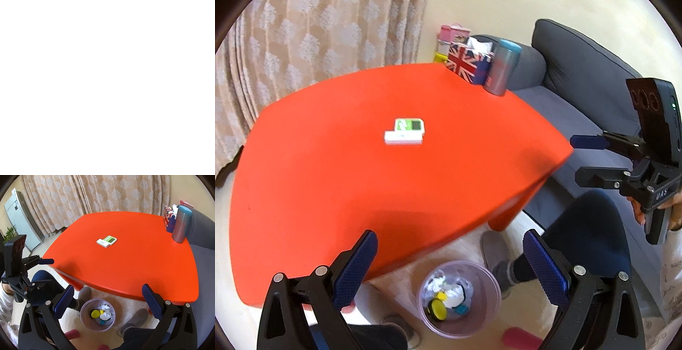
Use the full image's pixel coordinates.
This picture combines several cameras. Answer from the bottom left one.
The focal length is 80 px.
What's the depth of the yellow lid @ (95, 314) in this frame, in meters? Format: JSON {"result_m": 0.502}
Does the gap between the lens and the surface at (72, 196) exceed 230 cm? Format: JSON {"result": false}
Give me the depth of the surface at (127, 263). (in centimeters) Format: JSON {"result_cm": 24.7}
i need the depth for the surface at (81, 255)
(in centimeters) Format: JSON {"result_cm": 30.5}
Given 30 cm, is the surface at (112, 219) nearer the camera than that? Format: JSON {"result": false}
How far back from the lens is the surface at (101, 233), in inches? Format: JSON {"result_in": 14.5}
